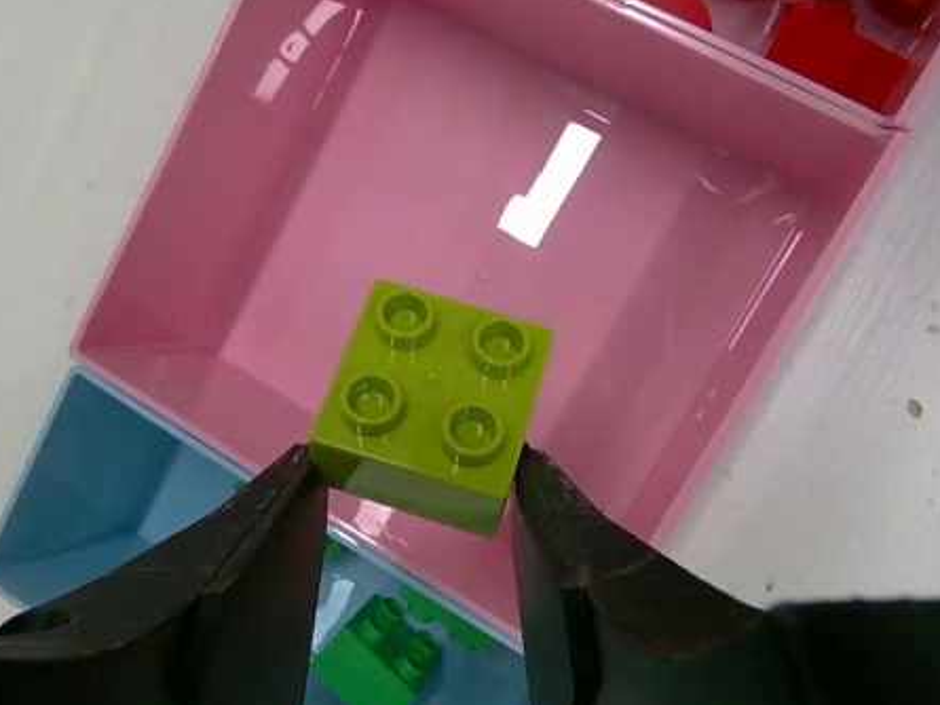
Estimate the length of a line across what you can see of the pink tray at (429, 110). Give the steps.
Real span ≈ 16.3 cm
Opposite edges: (214, 57), (760, 387)
Apparent span = √((760 - 214)² + (387 - 57)²) = 638 px
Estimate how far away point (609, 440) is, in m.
0.27
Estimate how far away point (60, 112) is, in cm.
30.9
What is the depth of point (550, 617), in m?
0.09
